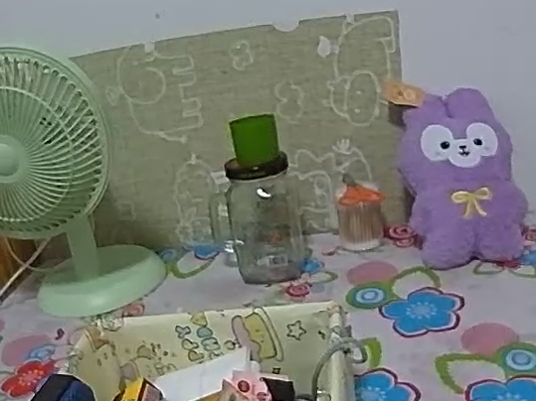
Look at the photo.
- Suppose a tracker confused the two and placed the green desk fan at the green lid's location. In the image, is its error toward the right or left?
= right
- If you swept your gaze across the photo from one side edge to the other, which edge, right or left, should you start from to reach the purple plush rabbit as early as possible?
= right
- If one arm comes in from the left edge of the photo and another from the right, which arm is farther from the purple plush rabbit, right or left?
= left
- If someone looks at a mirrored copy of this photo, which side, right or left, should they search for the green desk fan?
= right
